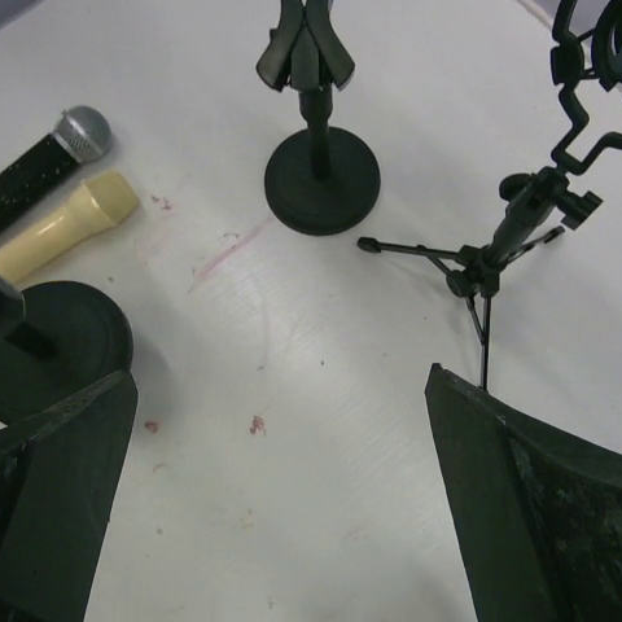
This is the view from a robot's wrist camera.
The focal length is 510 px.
In which direction, right or left, would the cream microphone at <104, 200> travel across the frame if it were brought toward the middle? right
To blur out the cream microphone at <104, 200> for privacy, which half of the image can stay sharp, left or right? right
If a rail moved the gripper sideways until it reached the black microphone at <80, 139>, would it carry the gripper left or right in the camera image? left
